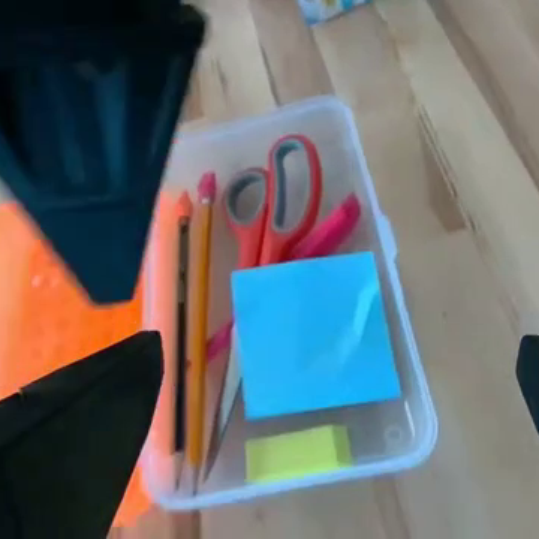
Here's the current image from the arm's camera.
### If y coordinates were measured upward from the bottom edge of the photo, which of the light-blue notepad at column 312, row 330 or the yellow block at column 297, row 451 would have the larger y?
the light-blue notepad

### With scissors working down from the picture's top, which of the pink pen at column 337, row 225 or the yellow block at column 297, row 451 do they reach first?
the pink pen

